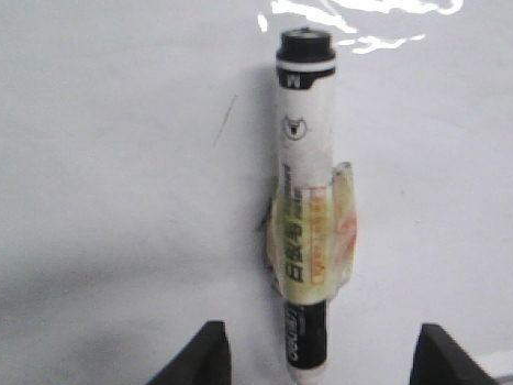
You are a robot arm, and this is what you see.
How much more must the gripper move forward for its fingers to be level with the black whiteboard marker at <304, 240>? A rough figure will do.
5 centimetres

